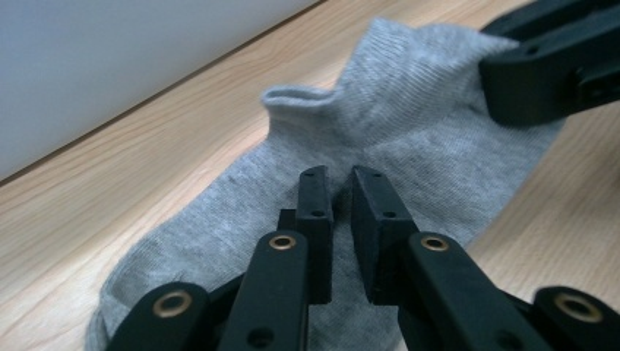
Estimate depth: the grey sock seen at column 410, row 123. Answer in millimeters. Roughly is fine. Answer in a sentence.
Answer:
In camera coordinates, the grey sock seen at column 410, row 123 has a depth of 85mm.
Measure the straight-line distance from the surface at column 553, row 272 to the grey sock seen at column 410, row 123. Answer in millimeters. Roughly is fine. Answer in a sentence.
Answer:
Going straight from the surface at column 553, row 272 to the grey sock seen at column 410, row 123 covers 76mm.
Guess how far the surface at column 117, row 91 is from the lens. Answer in millimeters. Roughly is fine. Answer in a sentence.
Answer:
In camera coordinates, the surface at column 117, row 91 has a depth of 125mm.
The surface at column 489, row 15 is how far from the camera, in millimeters? Roughly is fine. Answer in a sentence.
Answer:
The range from the camera to the surface at column 489, row 15 is 186mm.
How much extra depth does the surface at column 613, row 186 have over the surface at column 288, row 189, in millimeters? Roughly is fine. Answer in a sentence.
Answer:
The extra depth of the surface at column 613, row 186 over the surface at column 288, row 189 is 29mm.
For this image, is the surface at column 82, row 192 less than 200mm away from the camera? Write 1 for yes and 0 for no.
Answer:
1
From where this photo was taken, how far away is the surface at column 106, row 209, in millimeters? Roughly is fine. Answer in a sentence.
Answer:
The camera sees the surface at column 106, row 209 at a depth of 113mm.
what depth is the surface at column 553, row 272 at
Answer in millimeters. Roughly is fine. Tell me briefly.
Answer:
The surface at column 553, row 272 sits 106mm from the camera.
